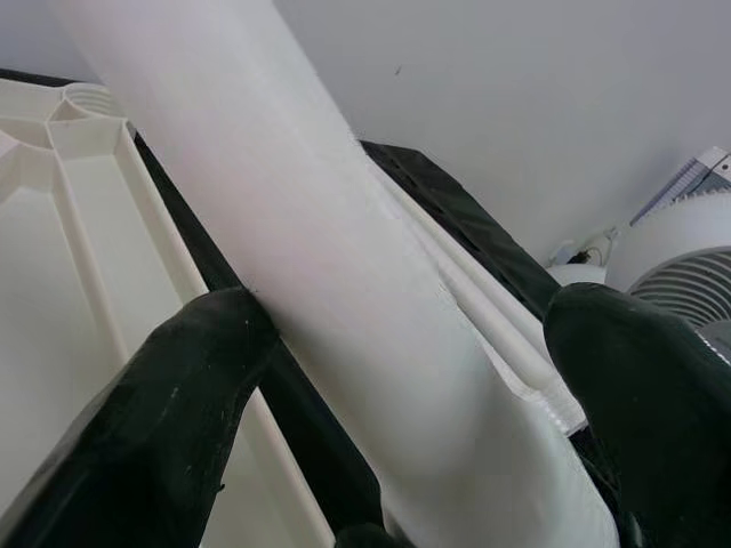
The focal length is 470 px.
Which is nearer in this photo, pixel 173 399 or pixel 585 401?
pixel 173 399

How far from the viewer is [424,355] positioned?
0.08 m

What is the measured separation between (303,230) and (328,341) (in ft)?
0.07

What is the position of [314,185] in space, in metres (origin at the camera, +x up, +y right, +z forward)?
(0.015, -0.010, 0.078)

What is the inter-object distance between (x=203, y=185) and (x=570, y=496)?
91 millimetres

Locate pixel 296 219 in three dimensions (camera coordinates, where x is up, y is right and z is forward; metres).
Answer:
(0.009, -0.013, 0.079)

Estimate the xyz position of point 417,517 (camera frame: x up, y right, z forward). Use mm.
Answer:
(-47, 9, 88)

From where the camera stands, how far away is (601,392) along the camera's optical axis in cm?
7.9

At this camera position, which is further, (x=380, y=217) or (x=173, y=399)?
(x=380, y=217)

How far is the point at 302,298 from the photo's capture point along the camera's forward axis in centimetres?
8.3

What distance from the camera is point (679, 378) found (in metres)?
0.07

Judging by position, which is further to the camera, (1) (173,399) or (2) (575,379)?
(2) (575,379)

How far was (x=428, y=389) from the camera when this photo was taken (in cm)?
8.4

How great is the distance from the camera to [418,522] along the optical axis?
0.09 m

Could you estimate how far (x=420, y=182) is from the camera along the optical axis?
26.40 inches

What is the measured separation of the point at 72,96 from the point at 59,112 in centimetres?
1.7

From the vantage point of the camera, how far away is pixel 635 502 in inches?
2.79

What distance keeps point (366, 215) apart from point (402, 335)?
2.2 cm

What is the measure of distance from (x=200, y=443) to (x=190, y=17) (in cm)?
6.5

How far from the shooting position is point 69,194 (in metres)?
0.33
